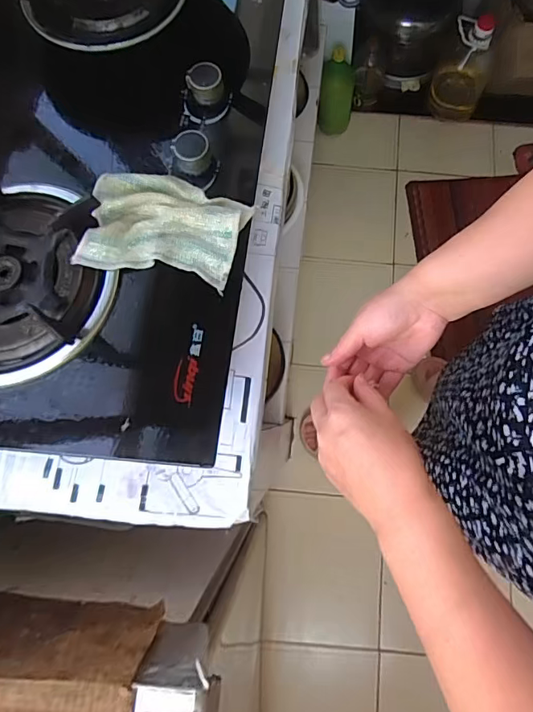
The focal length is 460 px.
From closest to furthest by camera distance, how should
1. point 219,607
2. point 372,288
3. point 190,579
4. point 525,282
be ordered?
point 525,282 → point 219,607 → point 190,579 → point 372,288

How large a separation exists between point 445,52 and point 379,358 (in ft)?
3.870

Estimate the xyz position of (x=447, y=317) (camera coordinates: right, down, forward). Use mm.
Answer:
(165, -39, 400)

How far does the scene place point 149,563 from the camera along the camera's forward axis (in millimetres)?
904

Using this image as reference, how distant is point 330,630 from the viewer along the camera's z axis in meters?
1.209

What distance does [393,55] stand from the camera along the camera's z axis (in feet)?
3.633

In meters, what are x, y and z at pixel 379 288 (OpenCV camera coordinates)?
(0.347, -0.218, 1.345)

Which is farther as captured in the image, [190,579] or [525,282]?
[190,579]

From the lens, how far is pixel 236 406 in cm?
55.9

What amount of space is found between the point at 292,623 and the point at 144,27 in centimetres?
122.5

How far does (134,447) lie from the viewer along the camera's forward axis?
48.3 centimetres

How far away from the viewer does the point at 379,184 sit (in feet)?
4.286

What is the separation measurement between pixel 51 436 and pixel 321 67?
1.029 metres

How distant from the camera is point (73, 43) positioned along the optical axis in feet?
1.765

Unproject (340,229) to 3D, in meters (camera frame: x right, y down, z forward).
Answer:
(0.227, -0.389, 1.309)

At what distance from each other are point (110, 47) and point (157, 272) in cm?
30.9

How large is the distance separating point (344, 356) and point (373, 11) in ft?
3.687

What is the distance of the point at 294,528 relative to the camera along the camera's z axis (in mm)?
1214

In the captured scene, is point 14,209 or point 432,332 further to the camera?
point 14,209

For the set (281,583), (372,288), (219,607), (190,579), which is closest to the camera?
(219,607)

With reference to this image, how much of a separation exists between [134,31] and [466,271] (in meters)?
0.511

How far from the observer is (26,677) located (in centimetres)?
46.7

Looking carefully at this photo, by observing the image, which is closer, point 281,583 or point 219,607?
point 219,607
